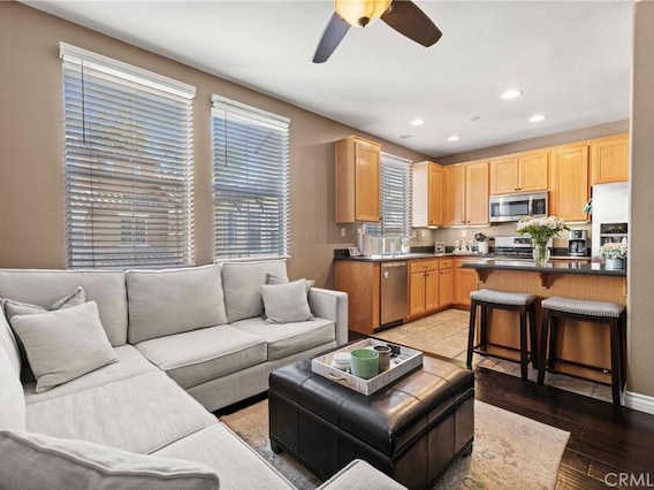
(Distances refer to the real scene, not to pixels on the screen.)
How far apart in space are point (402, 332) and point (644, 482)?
8.31ft

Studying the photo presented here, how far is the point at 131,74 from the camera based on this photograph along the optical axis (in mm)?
2617

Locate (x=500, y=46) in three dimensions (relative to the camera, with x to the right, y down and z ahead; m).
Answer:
(1.40, -1.61, 2.68)

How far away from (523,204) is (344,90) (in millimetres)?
3341

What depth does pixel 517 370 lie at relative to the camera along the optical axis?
9.35 ft

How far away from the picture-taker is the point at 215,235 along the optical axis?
3178 millimetres

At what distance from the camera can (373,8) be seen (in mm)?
1615

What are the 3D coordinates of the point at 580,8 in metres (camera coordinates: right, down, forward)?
(1.74, -1.62, 2.27)

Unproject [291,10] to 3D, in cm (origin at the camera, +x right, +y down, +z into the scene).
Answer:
(-24, -161, 225)

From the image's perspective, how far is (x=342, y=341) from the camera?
9.73 feet

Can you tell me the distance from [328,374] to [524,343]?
186cm

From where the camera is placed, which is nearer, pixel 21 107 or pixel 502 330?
pixel 21 107

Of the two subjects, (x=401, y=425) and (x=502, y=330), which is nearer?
(x=401, y=425)

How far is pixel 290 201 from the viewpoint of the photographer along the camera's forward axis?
12.4 feet

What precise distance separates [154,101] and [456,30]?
2.49m

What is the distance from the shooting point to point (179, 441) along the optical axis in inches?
47.4

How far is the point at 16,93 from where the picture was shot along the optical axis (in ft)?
7.14

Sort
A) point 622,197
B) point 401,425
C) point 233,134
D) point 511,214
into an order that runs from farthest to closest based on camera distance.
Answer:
point 511,214
point 622,197
point 233,134
point 401,425

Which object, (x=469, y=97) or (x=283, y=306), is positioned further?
(x=469, y=97)

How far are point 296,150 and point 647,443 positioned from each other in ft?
12.1

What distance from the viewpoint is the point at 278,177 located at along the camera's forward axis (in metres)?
3.68

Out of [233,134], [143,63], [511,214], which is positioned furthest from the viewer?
[511,214]

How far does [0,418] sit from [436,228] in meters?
6.28
